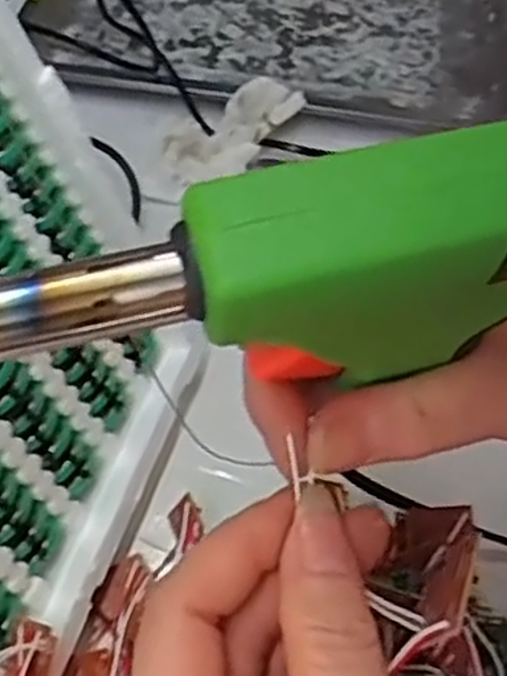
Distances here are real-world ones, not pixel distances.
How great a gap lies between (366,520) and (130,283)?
10.1 centimetres

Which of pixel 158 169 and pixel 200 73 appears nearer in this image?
pixel 158 169

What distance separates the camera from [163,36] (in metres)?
0.600

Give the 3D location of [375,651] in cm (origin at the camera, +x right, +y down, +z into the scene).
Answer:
(2.6, 6.8, 20.0)

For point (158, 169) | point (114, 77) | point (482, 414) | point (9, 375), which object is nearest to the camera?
point (482, 414)

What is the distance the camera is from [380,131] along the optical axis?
54.7 centimetres

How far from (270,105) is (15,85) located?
0.799 ft

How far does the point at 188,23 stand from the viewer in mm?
613

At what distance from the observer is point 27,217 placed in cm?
32.4

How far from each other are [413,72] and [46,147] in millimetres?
342

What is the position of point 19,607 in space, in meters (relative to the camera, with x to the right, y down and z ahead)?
(-0.085, 0.097, 0.320)

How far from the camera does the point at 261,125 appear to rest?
52.8 cm

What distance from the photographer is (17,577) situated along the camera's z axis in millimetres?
319

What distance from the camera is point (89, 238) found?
0.353 metres

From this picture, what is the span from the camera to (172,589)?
8.05 inches

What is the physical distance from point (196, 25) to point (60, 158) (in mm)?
326

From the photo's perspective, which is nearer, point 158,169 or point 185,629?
point 185,629

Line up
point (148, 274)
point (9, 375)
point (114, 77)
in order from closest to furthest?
point (148, 274) → point (9, 375) → point (114, 77)

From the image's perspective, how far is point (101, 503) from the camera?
1.155 feet

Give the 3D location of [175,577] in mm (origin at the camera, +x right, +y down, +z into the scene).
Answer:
(-18, 55, 207)

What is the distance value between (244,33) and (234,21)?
0.70 inches

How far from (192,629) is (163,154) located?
33.7cm

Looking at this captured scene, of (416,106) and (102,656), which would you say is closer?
(102,656)
